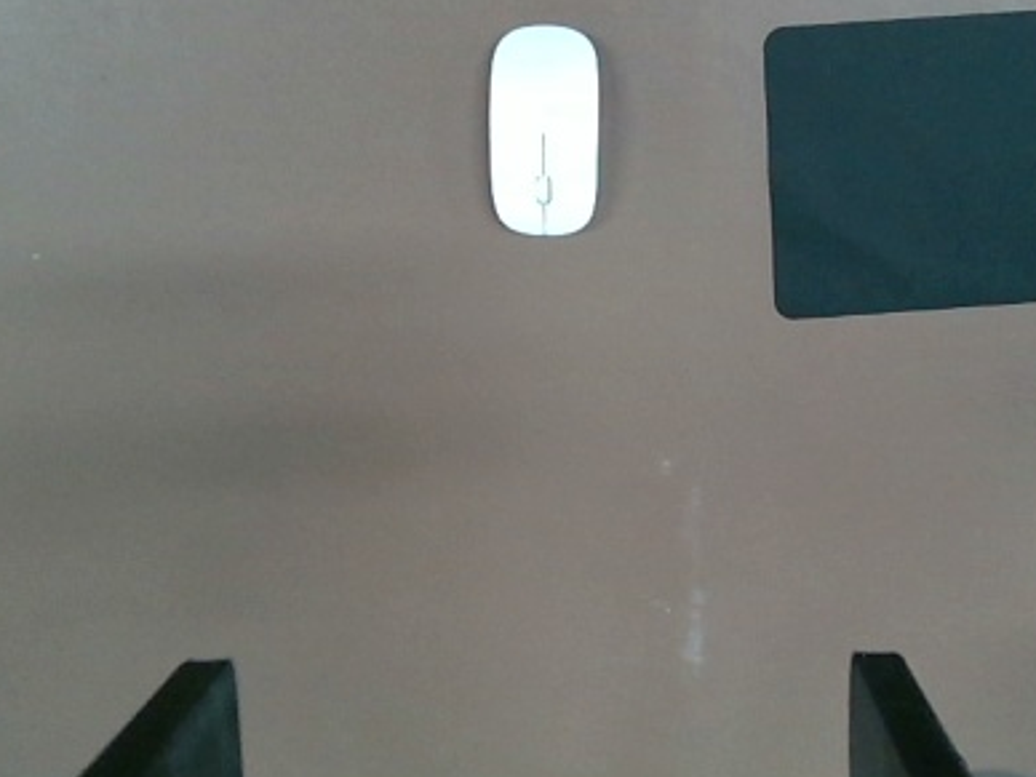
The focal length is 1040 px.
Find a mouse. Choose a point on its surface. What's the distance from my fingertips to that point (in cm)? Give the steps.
Where the fingertips would meet: pixel (549, 675), depth ≈ 16.4 cm
Mouse: pixel (543, 84), depth ≈ 55.6 cm
Ahead = object depth - fingertip depth = 55.6 - 16.4 = 39.2 cm
Right of the fingertips ≈ -2.8 cm
Down from the fingertips ≈ -16.9 cm
Distance = √(ahead² + right² + down²) = √(39.2² + (-2.8)² + (-16.9)²) = 42.8 cm
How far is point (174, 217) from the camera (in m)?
0.576
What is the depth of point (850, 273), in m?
0.588
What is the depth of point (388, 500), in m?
0.616
